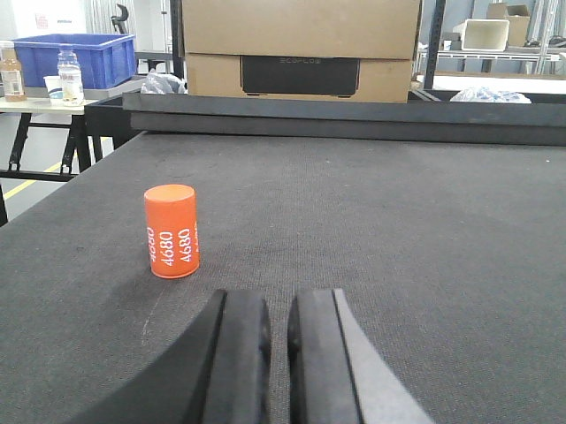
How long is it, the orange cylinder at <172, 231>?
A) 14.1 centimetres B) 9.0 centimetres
B

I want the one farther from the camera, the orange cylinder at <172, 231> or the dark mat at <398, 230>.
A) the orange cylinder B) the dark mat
B

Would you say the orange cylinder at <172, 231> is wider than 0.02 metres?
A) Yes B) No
A

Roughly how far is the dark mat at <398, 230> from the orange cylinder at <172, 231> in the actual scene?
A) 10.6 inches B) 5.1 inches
A

